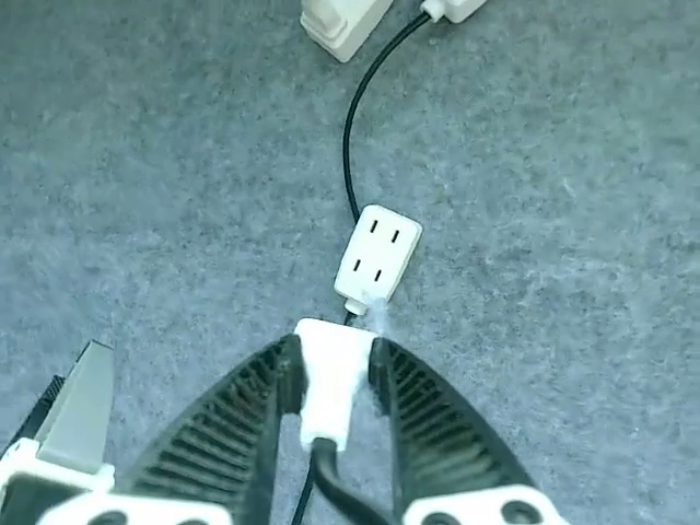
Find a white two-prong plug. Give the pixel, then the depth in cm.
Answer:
(329, 388), 12.2 cm

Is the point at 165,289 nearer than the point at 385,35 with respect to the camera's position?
No

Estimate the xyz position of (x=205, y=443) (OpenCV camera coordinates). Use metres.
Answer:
(-0.029, 0.033, 0.091)

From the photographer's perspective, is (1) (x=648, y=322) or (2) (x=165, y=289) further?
(2) (x=165, y=289)

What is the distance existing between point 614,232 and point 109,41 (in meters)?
0.33

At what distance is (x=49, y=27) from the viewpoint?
0.34 metres

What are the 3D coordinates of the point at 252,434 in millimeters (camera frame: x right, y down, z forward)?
(-21, 33, 94)

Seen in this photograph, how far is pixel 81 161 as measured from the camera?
1.083 feet

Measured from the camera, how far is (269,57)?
29.0cm

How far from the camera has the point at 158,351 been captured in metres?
0.31

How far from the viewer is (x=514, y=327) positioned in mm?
247

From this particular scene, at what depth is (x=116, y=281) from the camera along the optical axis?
321 millimetres

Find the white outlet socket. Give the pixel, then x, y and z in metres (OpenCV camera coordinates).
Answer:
[377,254], at (0.008, -0.004, 0.248)

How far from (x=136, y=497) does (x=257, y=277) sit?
21.7 cm

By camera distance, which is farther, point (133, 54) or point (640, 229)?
point (133, 54)

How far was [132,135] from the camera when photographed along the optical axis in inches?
12.52

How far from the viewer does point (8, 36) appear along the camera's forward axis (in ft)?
1.16

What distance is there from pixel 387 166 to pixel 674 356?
0.17 m

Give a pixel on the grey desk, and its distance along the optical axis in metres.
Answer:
[569, 275], 0.240 metres
